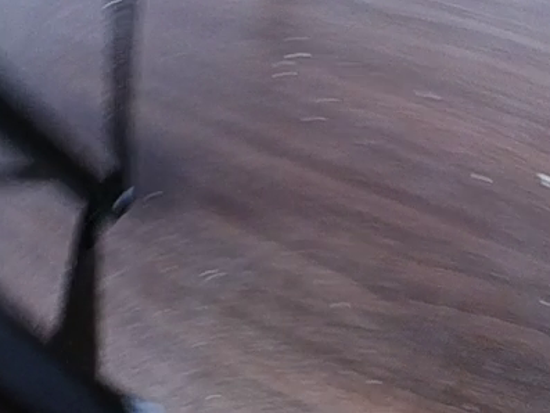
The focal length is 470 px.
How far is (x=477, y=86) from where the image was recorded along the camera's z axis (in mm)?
206

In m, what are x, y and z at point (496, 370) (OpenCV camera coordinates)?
(0.085, 0.062, 0.159)

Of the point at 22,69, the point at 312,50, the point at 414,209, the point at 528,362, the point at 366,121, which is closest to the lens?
the point at 528,362

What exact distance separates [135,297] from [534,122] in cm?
19.9

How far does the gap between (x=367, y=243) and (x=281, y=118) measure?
7.3 cm

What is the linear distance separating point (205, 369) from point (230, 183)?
0.269ft

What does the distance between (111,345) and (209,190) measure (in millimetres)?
83

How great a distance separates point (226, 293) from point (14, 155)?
16.1 centimetres

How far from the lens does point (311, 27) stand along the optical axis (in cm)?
23.9

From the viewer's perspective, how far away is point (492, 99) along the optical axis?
0.20m

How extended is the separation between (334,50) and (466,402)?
0.572ft

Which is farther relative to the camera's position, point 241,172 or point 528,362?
point 241,172

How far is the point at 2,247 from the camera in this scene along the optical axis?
227mm

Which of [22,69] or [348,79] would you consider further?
[22,69]

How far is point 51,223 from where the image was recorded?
225 mm

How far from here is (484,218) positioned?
183mm

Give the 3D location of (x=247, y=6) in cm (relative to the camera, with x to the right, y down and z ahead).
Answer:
(-1.6, -11.5, 25.4)

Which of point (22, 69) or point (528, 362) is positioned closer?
point (528, 362)

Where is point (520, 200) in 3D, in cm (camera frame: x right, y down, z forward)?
(10.4, -0.3, 18.2)

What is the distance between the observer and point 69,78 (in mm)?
263

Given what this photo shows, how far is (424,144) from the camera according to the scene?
20.0 centimetres

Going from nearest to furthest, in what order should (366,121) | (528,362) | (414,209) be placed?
1. (528,362)
2. (414,209)
3. (366,121)

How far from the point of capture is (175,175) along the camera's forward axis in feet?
0.72
